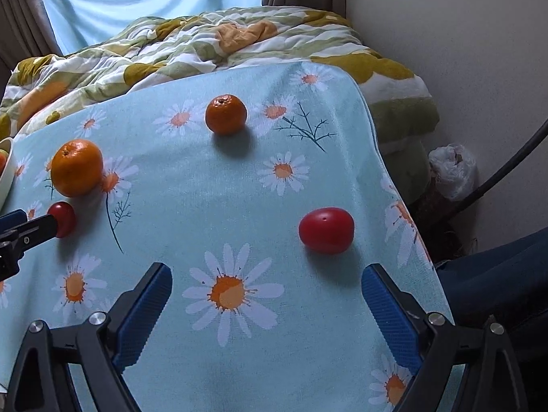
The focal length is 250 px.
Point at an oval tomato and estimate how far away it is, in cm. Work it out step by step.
Pixel: (325, 230)
Endpoints: (298, 230), (354, 230)
Span in pixels = 354 - 298 = 56 px
Physical span ≈ 3.5 cm
Depth = focal length · physical span / span in pixels = 250 · 3.5 / 56 = 15.6 cm
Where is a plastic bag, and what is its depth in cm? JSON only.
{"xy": [452, 163], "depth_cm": 50.1}
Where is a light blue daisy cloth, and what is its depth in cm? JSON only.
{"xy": [267, 348], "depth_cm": 12.9}
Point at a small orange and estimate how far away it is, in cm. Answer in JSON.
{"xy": [227, 113], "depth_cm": 19.8}
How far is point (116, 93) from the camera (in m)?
0.60
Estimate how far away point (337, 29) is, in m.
0.68
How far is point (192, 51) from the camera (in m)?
0.60
